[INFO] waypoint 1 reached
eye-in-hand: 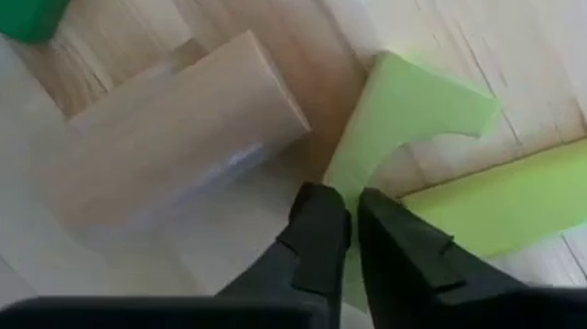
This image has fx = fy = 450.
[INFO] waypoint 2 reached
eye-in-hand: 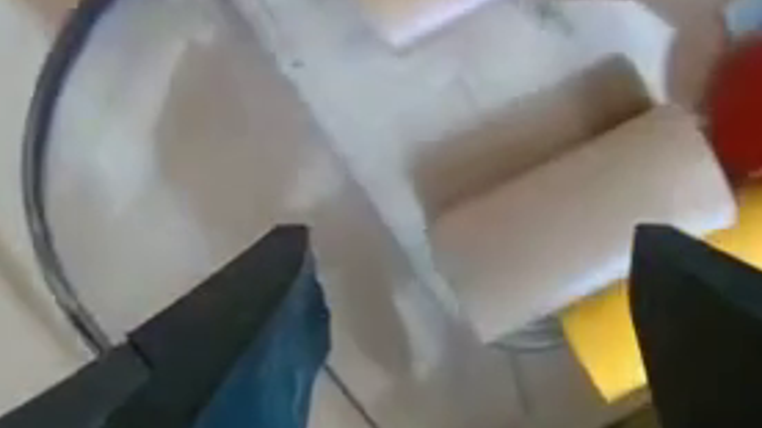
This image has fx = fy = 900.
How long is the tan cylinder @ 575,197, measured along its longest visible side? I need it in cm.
Probably 6.4cm.
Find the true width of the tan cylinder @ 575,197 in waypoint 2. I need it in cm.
My estimate is 3.0cm.
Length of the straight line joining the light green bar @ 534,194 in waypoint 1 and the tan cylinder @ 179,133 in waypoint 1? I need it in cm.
That's roughly 9.5cm.
